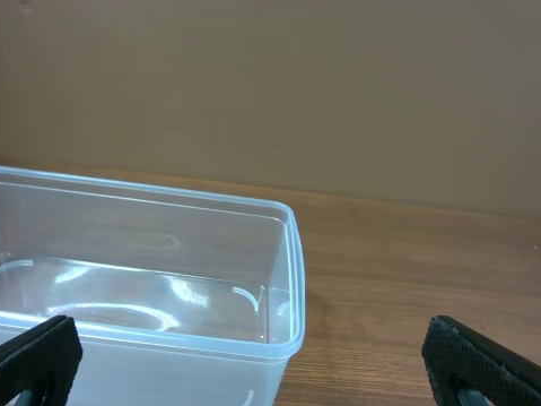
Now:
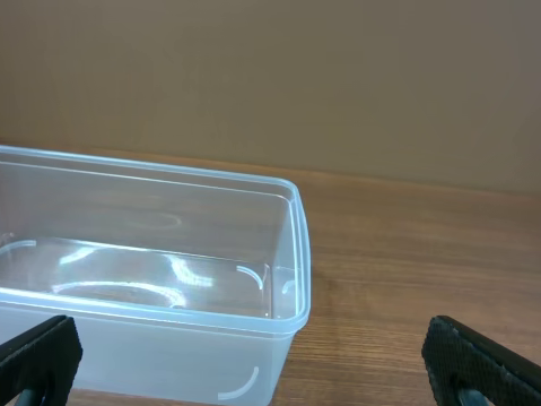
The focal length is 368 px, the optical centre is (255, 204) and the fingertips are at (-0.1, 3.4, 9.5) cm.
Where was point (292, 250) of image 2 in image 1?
[287, 271]
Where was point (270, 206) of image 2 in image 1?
[266, 228]
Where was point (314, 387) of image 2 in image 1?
out of view
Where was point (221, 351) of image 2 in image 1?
[216, 375]
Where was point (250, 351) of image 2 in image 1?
[244, 375]
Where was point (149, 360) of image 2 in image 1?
[143, 384]
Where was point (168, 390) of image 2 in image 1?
out of view
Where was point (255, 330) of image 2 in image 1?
[251, 355]
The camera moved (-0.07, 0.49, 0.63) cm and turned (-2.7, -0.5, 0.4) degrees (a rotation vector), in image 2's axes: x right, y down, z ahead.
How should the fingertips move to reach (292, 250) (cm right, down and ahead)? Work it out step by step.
Same point in image 1: (287, 271)
Lens distortion: small
Corrected for the turn = (287, 271) rotated by (2.7, 0.5, -0.4) degrees = (290, 253)
Disparity in y = 253 - 250 = 3 px, too small to triangulate
Depth by eye ≈ 27.8 cm
Right of the camera = (x - centre x) × depth / focal length = (292 - 255) × 27.8 / 368 = 2.8 cm
Down from the camera = (y - centre y) × depth / focal length = (250 - 204) × 27.8 / 368 = 3.5 cm
Offset = (right, down, depth) - fingertips = (2.8, 3.5, 27.8) - (-0.1, 3.4, 9.5) = (2.9, 0.1, 18.3) cm
Would closing now pinch that exact spot? no
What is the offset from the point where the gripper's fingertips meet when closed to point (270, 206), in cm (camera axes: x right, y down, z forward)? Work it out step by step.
Same point in image 1: (266, 228)
Lens distortion: small
Corrected for the turn = (266, 228) rotated by (2.7, 0.5, -0.4) degrees = (269, 211)
Disparity in y = 211 - 206 = 5 px, too small to triangulate
Depth by eye ≈ 35.8 cm
Right of the camera = (x - centre x) × depth / focal length = (270 - 255) × 35.8 / 368 = 1.5 cm
Down from the camera = (y - centre y) × depth / focal length = (206 - 204) × 35.8 / 368 = 0.2 cm
Offset = (right, down, depth) - fingertips = (1.5, 0.2, 35.8) - (-0.1, 3.4, 9.5) = (1.6, -3.2, 26.3) cm
Would closing now pinch that exact spot? no
